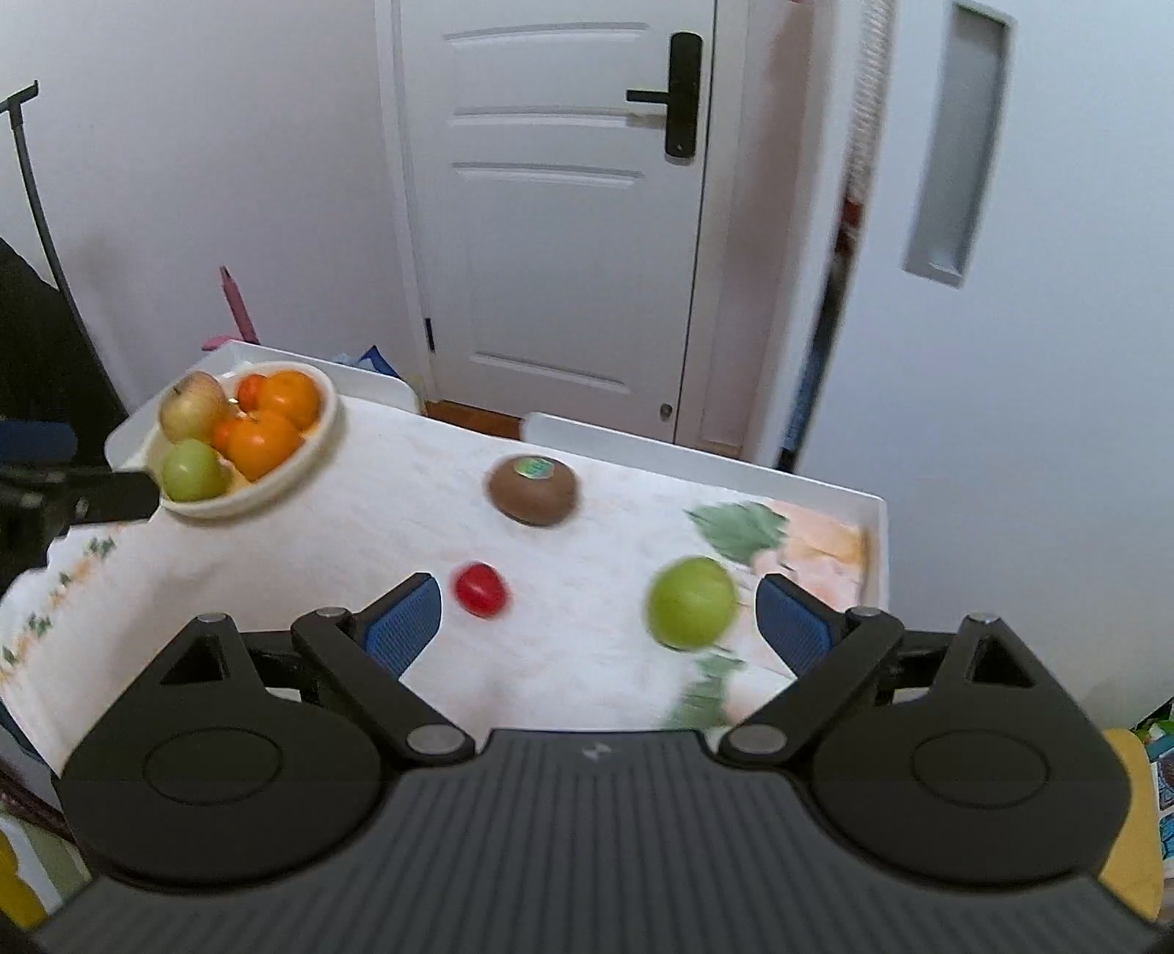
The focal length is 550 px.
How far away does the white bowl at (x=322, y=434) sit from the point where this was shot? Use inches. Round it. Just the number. 16
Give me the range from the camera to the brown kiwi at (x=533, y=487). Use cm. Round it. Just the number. 36
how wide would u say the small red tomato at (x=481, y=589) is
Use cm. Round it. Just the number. 4
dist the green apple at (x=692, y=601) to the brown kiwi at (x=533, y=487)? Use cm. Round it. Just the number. 13
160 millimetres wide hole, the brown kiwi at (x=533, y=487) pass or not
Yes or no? Yes.
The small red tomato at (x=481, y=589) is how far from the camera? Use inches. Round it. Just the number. 12
